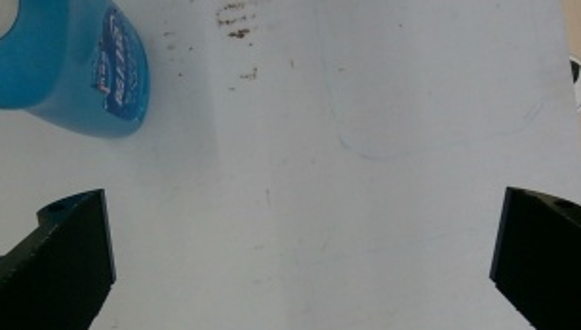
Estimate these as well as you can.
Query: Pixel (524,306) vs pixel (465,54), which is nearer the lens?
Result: Should be pixel (524,306).
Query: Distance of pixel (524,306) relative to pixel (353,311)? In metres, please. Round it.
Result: ~0.26m
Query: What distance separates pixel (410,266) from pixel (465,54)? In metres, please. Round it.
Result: They're about 0.18m apart.
